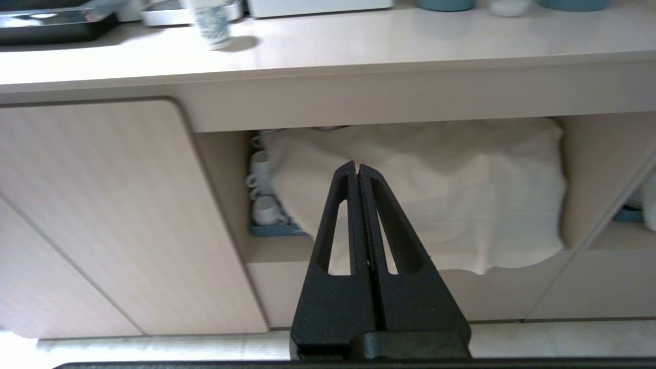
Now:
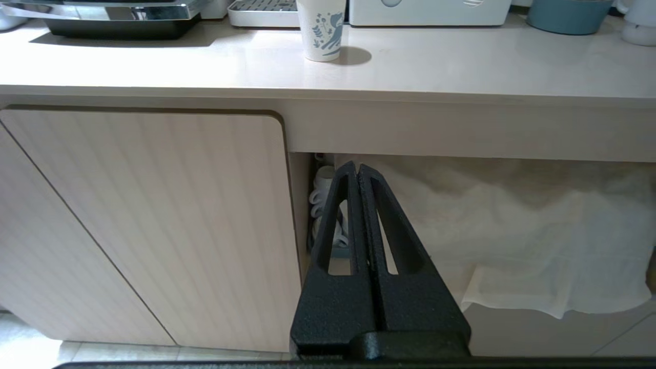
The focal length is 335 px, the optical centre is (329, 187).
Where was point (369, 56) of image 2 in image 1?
[259, 42]
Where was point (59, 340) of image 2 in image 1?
[34, 339]
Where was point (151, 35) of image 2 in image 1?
[69, 38]
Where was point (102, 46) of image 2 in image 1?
[23, 51]
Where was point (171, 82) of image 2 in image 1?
[76, 77]
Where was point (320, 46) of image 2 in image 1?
[206, 36]
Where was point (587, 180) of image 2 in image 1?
[493, 144]
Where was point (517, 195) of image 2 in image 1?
[429, 163]
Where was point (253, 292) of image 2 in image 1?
[199, 272]
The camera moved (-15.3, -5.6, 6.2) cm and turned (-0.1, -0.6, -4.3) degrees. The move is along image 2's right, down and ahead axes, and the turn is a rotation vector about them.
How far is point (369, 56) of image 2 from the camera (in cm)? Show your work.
Same point in image 1: (259, 42)
Lens distortion: small
Corrected for the turn = (259, 42) rotated by (0.1, 0.6, 4.3) degrees = (274, 37)
Parallax in x = 274 - 369 = -95 px
Pixels from centre = 274 - 329 = -55 px
Depth = (focal length · move right - pixels from centre · move ahead) / parallax = (335 · (-15.3) - (-55) · 6.2) / (-95) = (-5125.5 - (-341)) / (-95) = -4784.5 / (-95) = 50.4 cm
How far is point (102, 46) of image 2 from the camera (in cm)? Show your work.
Same point in image 1: (23, 51)
Lens distortion: small
Corrected for the turn = (23, 51) rotated by (0.1, 0.6, 4.3) degrees = (40, 29)
Parallax in x = 40 - 102 = -62 px
Pixels from centre = 40 - 329 = -289 px
Depth = (focal length · move right - pixels from centre · move ahead) / parallax = (335 · (-15.3) - (-289) · 6.2) / (-62) = (-5125.5 - (-1791.8)) / (-62) = -3333.7 / (-62) = 53.8 cm
